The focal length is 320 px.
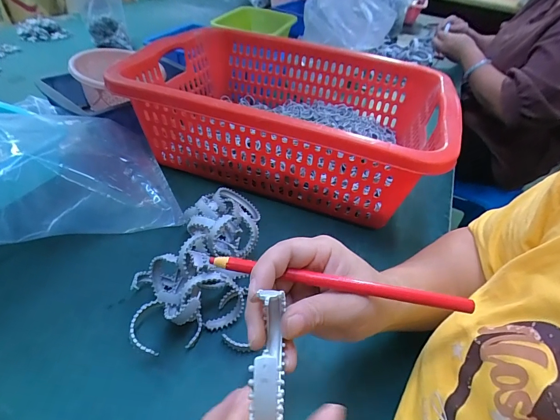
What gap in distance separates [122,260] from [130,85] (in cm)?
22.2

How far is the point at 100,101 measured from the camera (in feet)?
1.854

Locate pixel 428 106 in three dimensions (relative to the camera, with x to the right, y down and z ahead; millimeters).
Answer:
(228, -158, 491)

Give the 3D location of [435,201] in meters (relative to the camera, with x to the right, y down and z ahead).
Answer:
(0.243, -0.013, 0.501)

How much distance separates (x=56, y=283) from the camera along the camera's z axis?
36.0 cm

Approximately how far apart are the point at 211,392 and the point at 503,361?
231 mm

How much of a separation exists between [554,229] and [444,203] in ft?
1.011

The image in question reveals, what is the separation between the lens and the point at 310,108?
0.587 meters

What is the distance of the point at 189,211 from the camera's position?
388mm

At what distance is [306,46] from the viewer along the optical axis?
0.543 metres

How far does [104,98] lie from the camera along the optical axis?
55.4cm

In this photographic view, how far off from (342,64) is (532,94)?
0.436 metres

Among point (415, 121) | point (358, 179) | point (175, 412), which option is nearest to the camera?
point (175, 412)

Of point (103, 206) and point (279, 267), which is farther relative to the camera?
point (103, 206)

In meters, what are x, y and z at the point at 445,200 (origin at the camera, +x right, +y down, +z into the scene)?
(0.259, -0.014, 0.502)

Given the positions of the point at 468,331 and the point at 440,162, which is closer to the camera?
the point at 468,331

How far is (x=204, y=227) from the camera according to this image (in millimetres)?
347

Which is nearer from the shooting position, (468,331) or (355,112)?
(468,331)

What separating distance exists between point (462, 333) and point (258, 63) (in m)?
0.567

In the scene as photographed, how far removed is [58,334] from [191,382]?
147mm

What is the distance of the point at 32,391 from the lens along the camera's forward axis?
27.9cm

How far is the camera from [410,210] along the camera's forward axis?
491 mm

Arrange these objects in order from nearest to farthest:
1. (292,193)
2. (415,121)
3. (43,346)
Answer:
(43,346) → (292,193) → (415,121)
